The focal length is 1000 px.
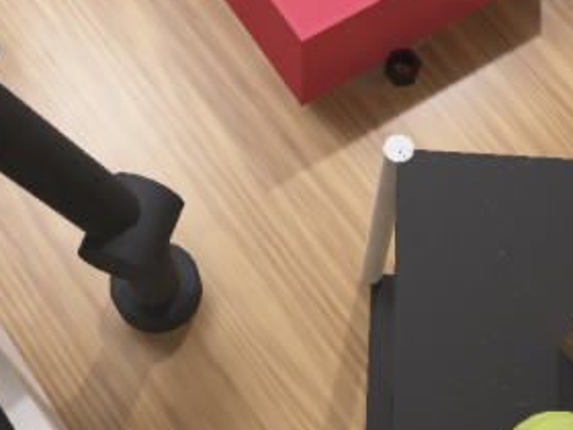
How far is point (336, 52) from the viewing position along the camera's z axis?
0.928 meters

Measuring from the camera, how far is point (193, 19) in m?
1.021

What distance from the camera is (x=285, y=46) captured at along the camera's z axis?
0.925 metres

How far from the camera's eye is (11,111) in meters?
0.643
